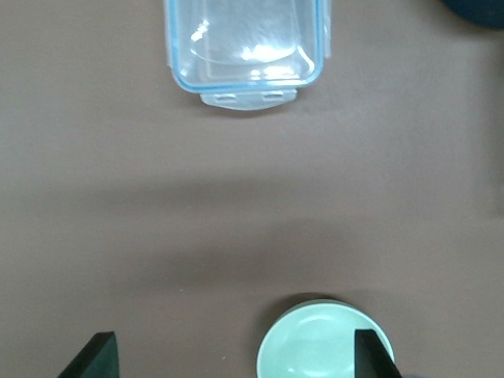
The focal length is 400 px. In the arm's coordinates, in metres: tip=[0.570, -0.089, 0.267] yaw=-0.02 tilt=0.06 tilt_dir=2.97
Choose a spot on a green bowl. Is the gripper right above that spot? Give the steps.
Green bowl: pixel (305, 369)
Spot straight below the gripper: (266, 221)
Gap right in the picture ~ 0.041 m
Gap up in the picture ~ -0.159 m
Picture right, in the arm's axes = (cos(yaw), sin(yaw)) = (cos(-0.02), sin(-0.02)) = (1.000, -0.020)
Picture up, in the arm's axes = (-sin(yaw), cos(yaw)) = (0.020, 1.000)
Move = gap right * picture right + gap up * picture up = 0.041 * (1.000, -0.020) + (-0.159) * (0.020, 1.000) = (0.038, -0.160) m
Target = tip + move = (0.570, -0.089) + (0.038, -0.160) = (0.608, -0.249) m
Distance to move = sqrt(0.038**2 + (-0.160)**2) = 0.164 m
Lined up (within 0.02 m)? 0.164 >= 0.02, so no
